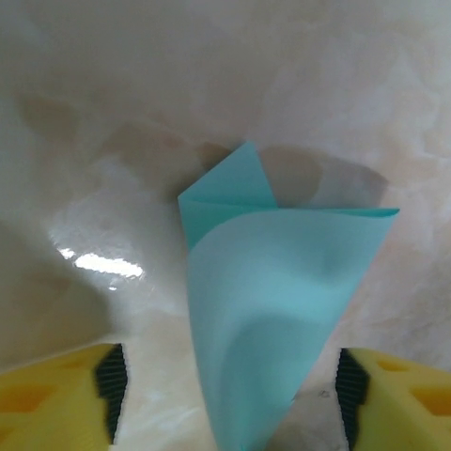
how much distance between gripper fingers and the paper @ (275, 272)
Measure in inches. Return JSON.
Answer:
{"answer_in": 1.0}
